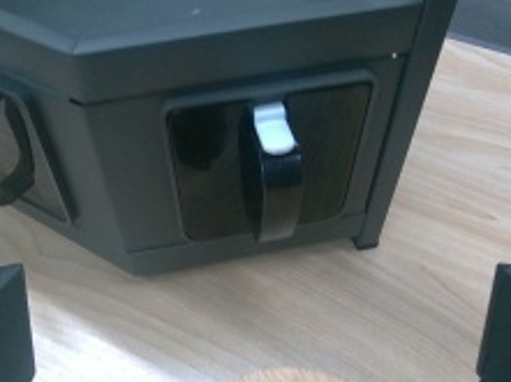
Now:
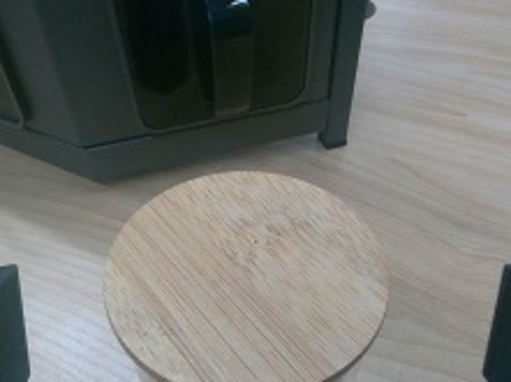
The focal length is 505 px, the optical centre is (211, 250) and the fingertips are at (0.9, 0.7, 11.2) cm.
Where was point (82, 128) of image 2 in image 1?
[127, 239]
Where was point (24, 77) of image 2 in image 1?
[75, 190]
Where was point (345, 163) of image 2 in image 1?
[375, 267]
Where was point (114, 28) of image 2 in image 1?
[166, 164]
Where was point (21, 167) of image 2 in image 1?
[62, 249]
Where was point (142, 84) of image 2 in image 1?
[188, 206]
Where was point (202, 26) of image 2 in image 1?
[254, 170]
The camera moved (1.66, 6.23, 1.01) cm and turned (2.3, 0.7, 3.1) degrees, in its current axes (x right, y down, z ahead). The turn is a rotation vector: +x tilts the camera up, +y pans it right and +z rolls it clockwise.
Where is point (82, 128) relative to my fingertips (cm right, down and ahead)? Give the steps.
Same point in image 1: (127, 239)
Lens distortion: small
With the camera's turn undone = (127, 239) rotated by (-2.3, -0.7, -3.1) degrees = (121, 264)
Shift in y = 264 - 128 = 136 px
Pixels from centre = 264 - 250 = 14 px
Depth = (focal length × move down - pixels from centre × move ahead) / shift = (505 × 6.23 - 14 × 1.01) / 136 = (3146.15 - 14.14) / 136 = 3132.01 / 136 = 23.0 cm
Right of the camera = (x - centre x) × depth / focal length = (82 - 211) × 23.0 / 505 = -5.9 cm
Down from the camera = (y - centre y) × depth / focal length = (128 - 250) × 23.0 / 505 = -5.6 cm
From the fingertips = (right, down, depth) - fingertips = (-5.9, -5.6, 23.0) - (0.9, 0.7, 11.2) = (-6.8, -6.3, 11.8) cm
Between the fingers? no
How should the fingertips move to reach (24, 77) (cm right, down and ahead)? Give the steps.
Same point in image 1: (75, 190)
Lens distortion: small
With the camera's turn undone = (75, 190) rotated by (-2.3, -0.7, -3.1) degrees = (66, 218)
Shift in y = 218 - 77 = 141 px
Pixels from centre = 218 - 250 = -32 px
Depth = (focal length × move down - pixels from centre × move ahead) / shift = (505 × 6.23 - (-32) × 1.01) / 141 = (3146.15 - (-32.32)) / 141 = 3178.47 / 141 = 22.5 cm
Right of the camera = (x - centre x) × depth / focal length = (24 - 211) × 22.5 / 505 = -8.3 cm
Down from the camera = (y - centre y) × depth / focal length = (77 - 250) × 22.5 / 505 = -7.7 cm
From the fingertips = (right, down, depth) - fingertips = (-8.3, -7.7, 22.5) - (0.9, 0.7, 11.2) = (-9.2, -8.4, 11.3) cm
Between the fingers? no
